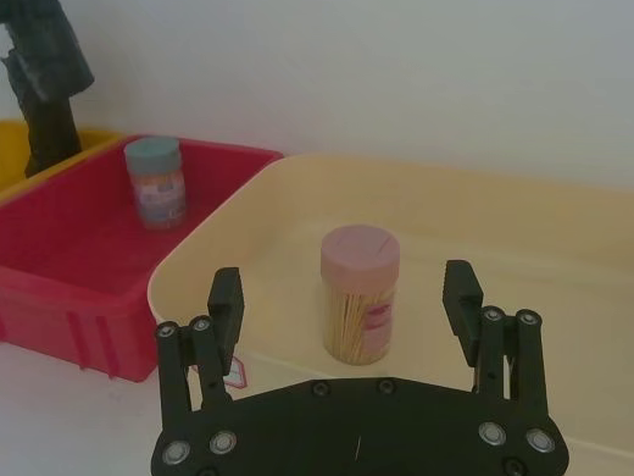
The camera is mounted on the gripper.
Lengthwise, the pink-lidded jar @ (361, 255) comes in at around 3.6 inches.
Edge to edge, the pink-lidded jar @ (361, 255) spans 1.7 inches.
